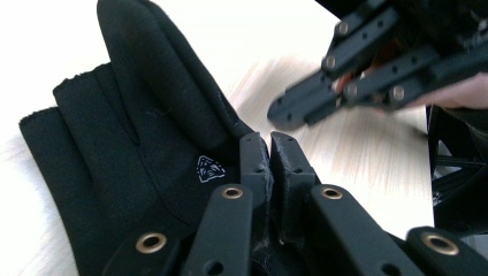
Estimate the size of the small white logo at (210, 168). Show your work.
Real span ≈ 1.4 cm
Edge pixels: (206, 156), (213, 177)
Apparent span = sqrt((213 - 206)^2 + (177 - 156)^2) = 22 px
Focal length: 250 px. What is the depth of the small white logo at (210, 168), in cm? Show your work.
Depth = focal length * real span / apparent span = 250 * 1.4 / 22 = 15.9 cm
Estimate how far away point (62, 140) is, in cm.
11.1
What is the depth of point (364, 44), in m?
0.15
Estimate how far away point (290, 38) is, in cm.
27.9
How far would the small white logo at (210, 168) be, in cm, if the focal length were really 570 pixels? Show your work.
Depth = focal length * real span / apparent span = 570 * 1.4 / 22 = 36.3 cm
